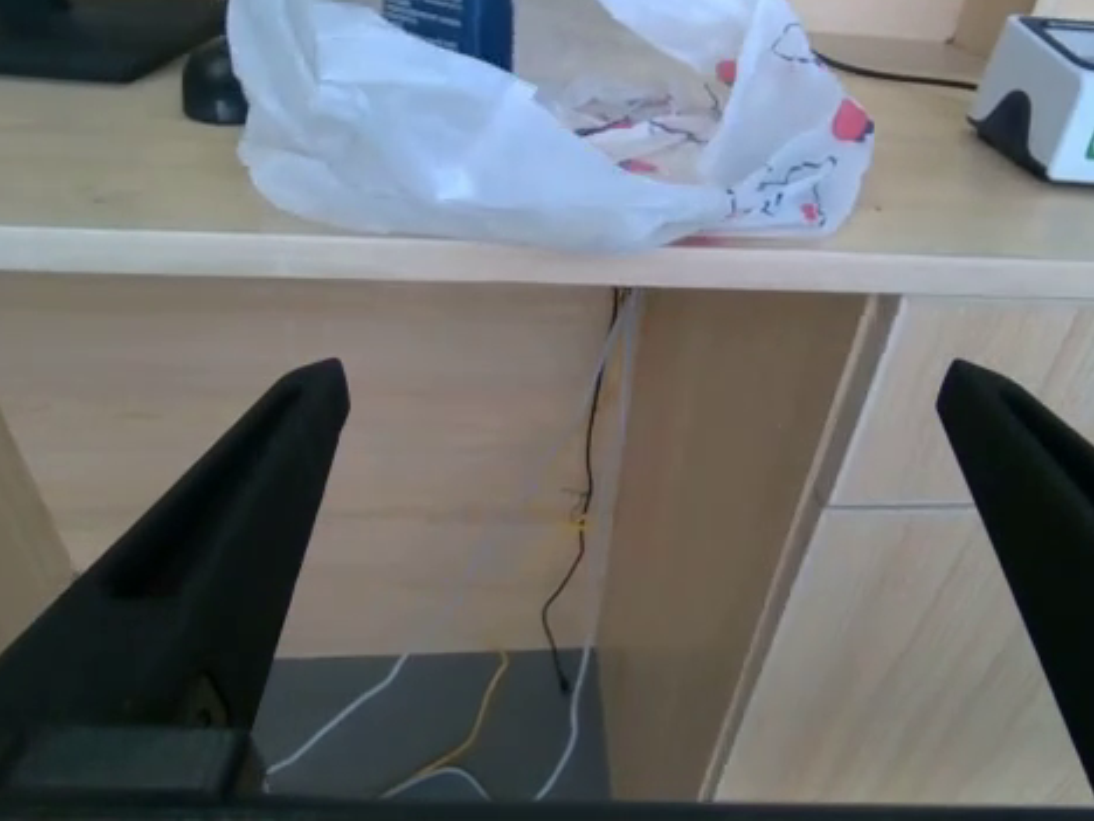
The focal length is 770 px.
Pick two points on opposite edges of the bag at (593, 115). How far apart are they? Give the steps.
Actual size ≈ 29.1 cm
Endpoints: (251, 115), (866, 115)
Apparent size = 866 - 251 = 615 px
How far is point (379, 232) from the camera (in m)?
0.310
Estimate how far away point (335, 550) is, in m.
1.079
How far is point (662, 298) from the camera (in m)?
0.755
